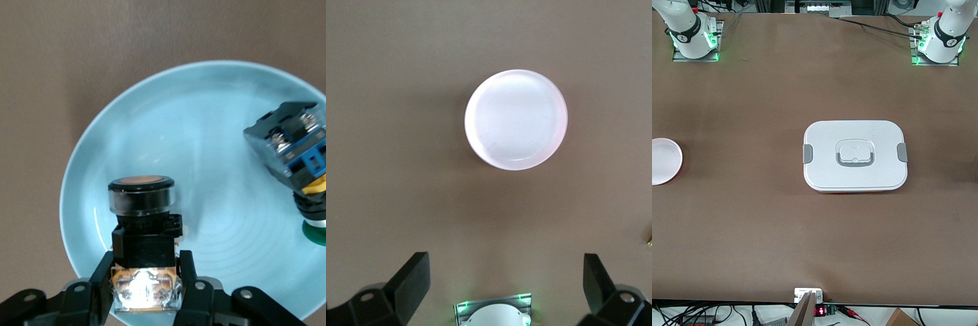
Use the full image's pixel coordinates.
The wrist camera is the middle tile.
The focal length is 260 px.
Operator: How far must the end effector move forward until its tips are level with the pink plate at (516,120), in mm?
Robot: About 339 mm.
